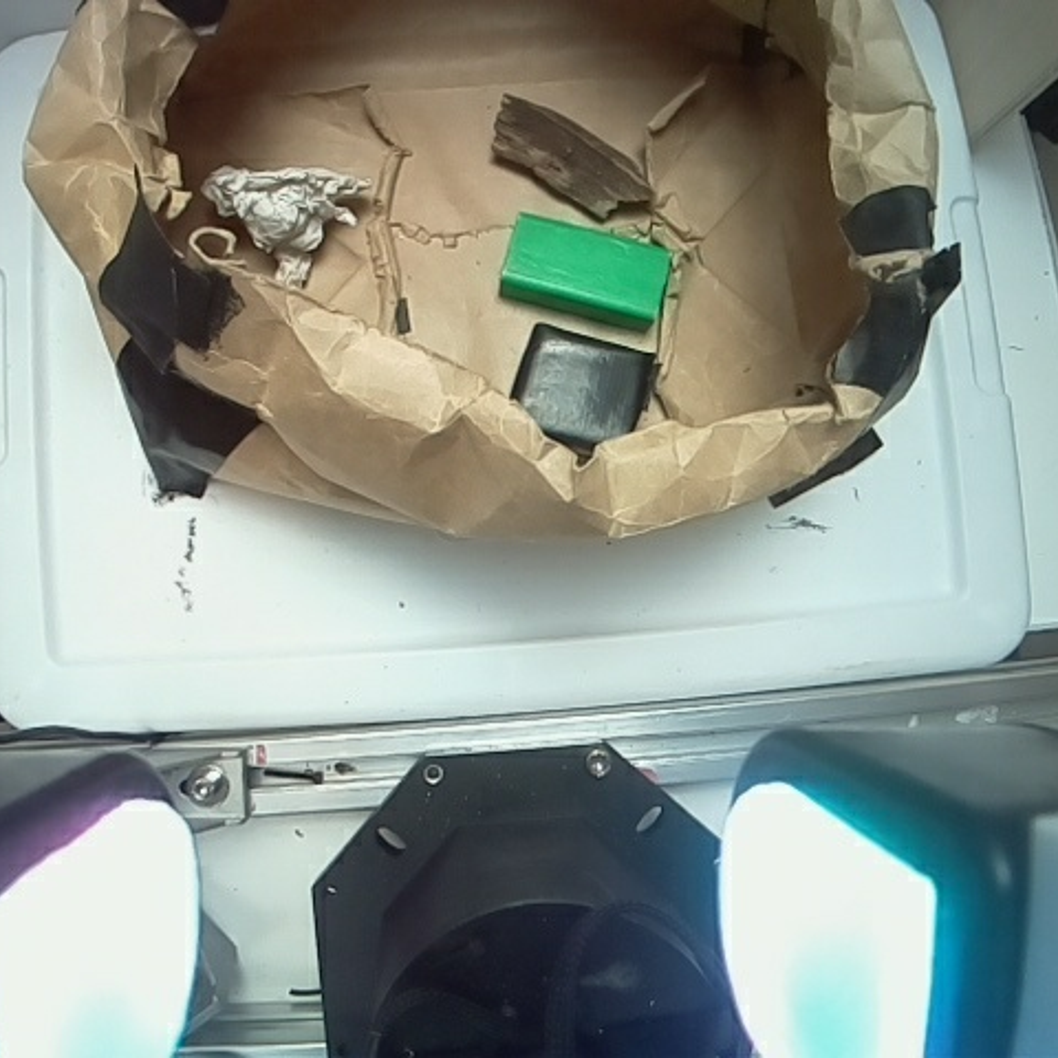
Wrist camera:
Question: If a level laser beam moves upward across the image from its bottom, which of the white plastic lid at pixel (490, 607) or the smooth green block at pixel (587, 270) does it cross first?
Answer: the white plastic lid

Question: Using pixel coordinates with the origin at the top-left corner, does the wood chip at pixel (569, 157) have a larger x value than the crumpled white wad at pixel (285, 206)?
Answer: yes

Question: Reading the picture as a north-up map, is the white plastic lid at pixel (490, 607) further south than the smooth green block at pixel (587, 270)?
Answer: yes

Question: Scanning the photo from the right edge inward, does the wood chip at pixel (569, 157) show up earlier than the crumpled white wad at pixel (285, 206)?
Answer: yes

